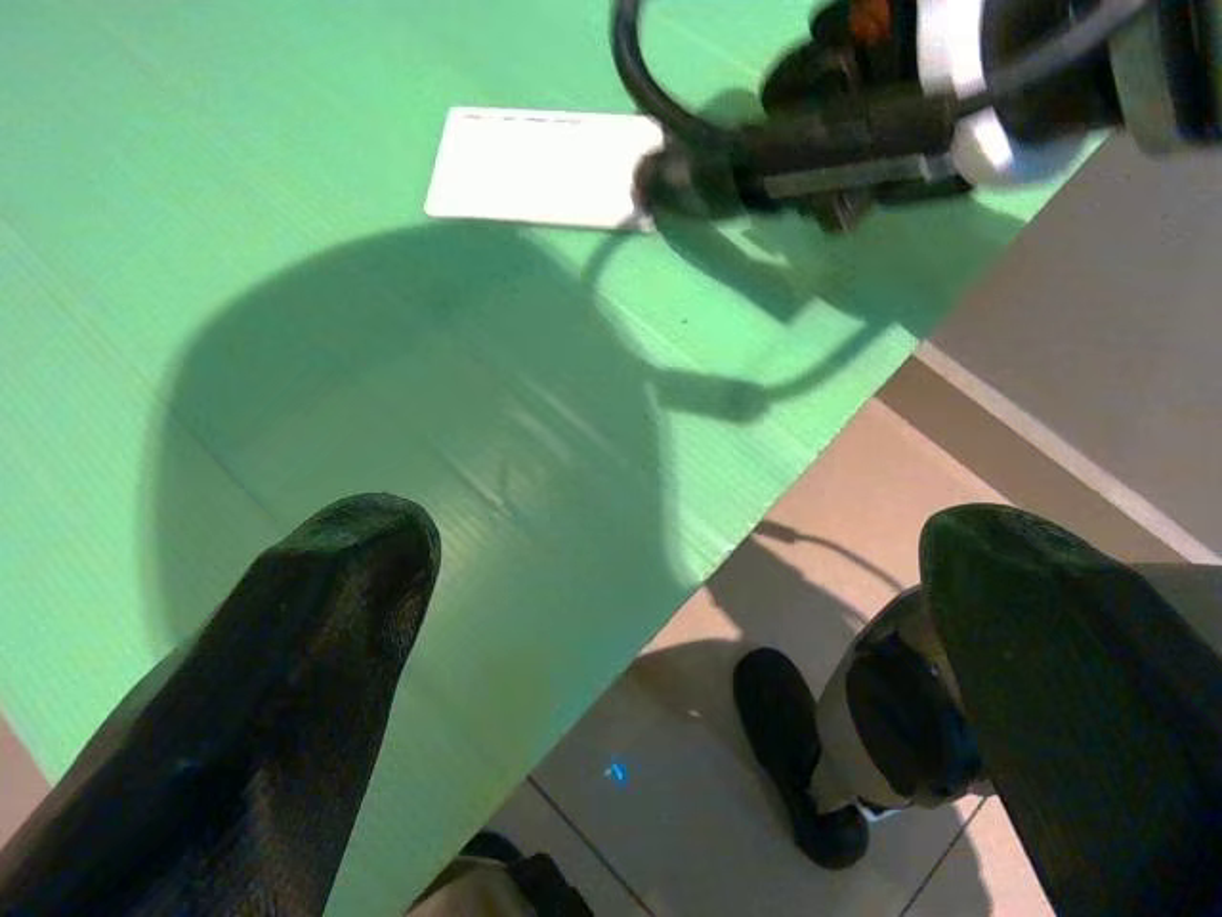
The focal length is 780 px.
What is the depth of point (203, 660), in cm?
6.2
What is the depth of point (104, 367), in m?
0.254
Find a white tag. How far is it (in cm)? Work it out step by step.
Location: (510, 163)
Endpoints: (435, 159), (633, 172)
Apparent size = sqrt((633 - 435)^2 + (172 - 159)^2) = 198 px
True size: about 7.5 cm
Depth = focal length * true size / apparent size = 780 * 7.5 / 198 = 29.5 cm
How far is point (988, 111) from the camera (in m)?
0.160
